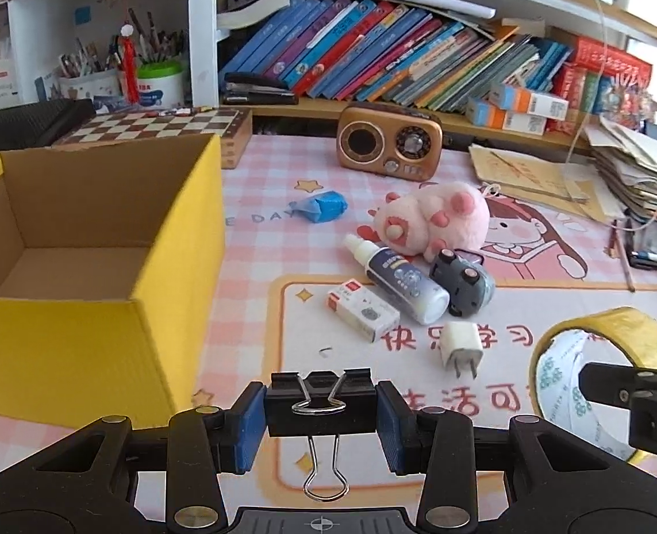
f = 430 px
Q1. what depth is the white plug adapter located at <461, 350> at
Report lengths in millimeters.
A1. 296 millimeters

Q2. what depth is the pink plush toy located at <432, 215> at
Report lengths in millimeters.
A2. 386 millimeters

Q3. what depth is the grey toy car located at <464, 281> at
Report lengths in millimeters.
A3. 342 millimeters

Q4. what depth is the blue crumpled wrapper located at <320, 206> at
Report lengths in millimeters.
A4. 455 millimeters

